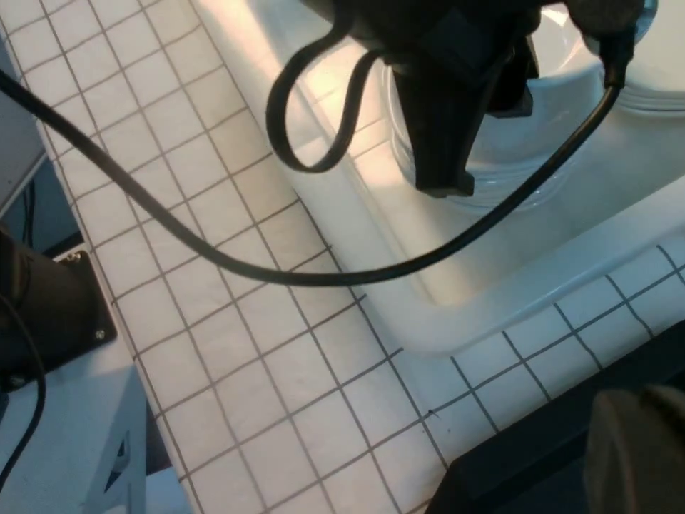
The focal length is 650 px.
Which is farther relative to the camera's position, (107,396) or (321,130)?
(107,396)

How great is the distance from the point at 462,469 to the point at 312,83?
12.42 inches

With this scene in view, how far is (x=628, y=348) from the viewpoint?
40.7cm

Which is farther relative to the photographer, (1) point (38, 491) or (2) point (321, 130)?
(1) point (38, 491)

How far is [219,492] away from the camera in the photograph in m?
0.44

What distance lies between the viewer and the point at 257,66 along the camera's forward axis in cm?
37.3

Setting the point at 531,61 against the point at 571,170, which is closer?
the point at 531,61

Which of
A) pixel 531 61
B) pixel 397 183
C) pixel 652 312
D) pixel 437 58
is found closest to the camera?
pixel 437 58

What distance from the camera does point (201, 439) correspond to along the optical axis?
0.46m

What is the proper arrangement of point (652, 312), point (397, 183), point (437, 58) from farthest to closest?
1. point (397, 183)
2. point (652, 312)
3. point (437, 58)

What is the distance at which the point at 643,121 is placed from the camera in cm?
44.9

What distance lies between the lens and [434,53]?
0.27 meters

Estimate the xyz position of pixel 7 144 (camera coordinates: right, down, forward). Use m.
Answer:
(-0.370, -0.124, 0.760)

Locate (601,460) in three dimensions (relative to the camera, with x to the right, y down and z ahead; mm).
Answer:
(38, 30, 92)

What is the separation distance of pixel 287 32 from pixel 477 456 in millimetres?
364

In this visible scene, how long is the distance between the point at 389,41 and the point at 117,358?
0.34 m

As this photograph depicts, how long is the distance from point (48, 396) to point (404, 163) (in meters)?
0.31

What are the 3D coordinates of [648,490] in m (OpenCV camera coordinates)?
(0.039, 0.030, 0.079)

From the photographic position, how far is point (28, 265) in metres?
0.45

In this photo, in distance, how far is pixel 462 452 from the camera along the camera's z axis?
412 millimetres

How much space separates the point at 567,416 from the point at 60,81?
491 mm

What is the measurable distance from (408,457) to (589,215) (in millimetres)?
207

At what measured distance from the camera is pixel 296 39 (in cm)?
53.7
